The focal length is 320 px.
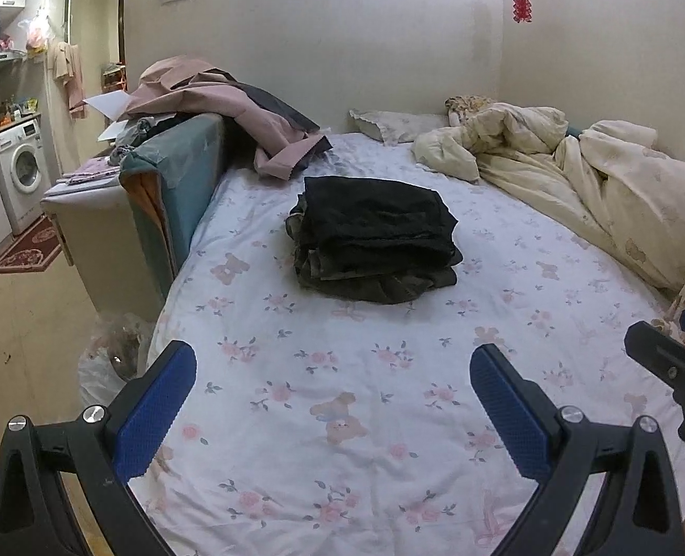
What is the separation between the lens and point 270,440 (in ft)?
0.964

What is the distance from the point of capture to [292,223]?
571 millimetres

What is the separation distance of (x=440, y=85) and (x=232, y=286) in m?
1.628

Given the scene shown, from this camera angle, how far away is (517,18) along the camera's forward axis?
975mm

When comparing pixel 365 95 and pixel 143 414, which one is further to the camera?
pixel 365 95

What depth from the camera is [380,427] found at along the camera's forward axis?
0.316 meters

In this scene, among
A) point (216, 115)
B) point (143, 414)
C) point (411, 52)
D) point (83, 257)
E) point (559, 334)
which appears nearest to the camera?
point (143, 414)

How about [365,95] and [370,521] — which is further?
[365,95]

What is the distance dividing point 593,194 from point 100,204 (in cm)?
119.9

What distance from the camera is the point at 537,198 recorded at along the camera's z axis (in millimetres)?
799

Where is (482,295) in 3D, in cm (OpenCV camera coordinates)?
(23.2, 3.1, 50.1)

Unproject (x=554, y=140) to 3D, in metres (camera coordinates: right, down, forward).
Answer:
(0.732, -0.453, 0.859)

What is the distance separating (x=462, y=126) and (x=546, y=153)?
320mm

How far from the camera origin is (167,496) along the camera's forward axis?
0.219 m

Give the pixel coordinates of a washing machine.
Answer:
(23, 168)

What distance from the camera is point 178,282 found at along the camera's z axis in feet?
1.537

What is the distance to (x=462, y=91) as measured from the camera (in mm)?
1526

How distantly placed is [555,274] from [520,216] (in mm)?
263

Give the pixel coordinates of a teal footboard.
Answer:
[173, 178]
